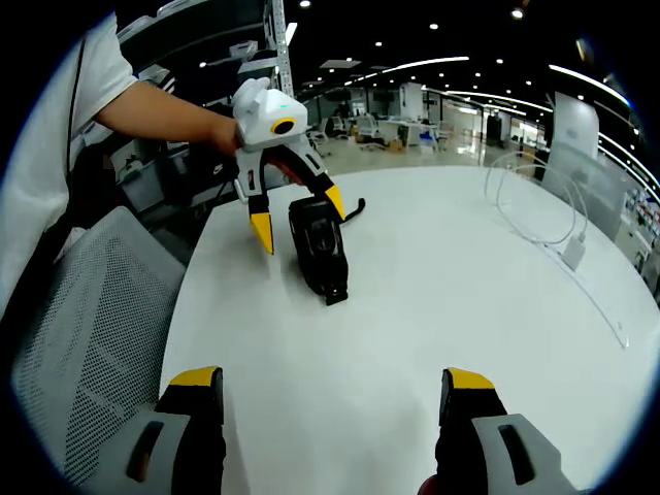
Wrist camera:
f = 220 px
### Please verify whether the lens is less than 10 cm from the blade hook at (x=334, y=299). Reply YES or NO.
NO.

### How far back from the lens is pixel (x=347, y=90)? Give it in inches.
Approximately 164.6 in.

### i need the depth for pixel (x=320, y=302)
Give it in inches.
Approximately 8.7 in.

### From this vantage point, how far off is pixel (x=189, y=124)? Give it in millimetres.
Approximately 207 mm.

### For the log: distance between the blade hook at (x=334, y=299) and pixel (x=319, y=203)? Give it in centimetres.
Approximately 9.7 cm.

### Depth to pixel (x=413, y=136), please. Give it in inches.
Approximately 150.0 in.

